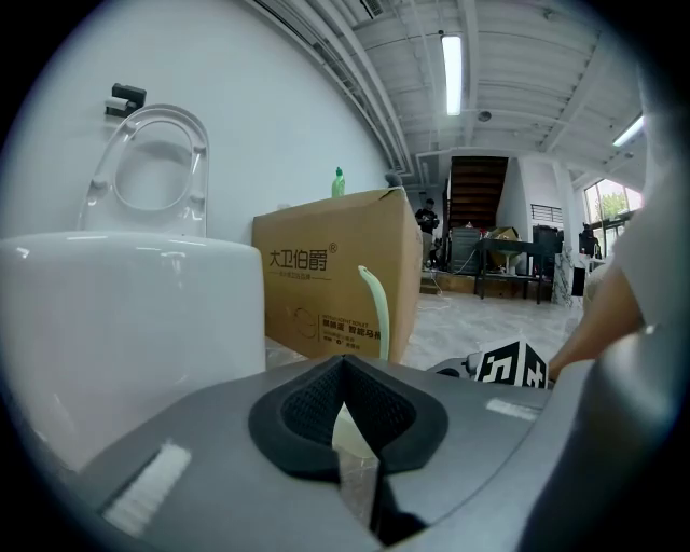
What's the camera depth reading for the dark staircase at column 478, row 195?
about 299 cm
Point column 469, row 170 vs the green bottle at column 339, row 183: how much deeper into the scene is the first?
about 198 cm
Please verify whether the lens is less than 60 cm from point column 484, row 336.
no
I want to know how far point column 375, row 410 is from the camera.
about 7 cm
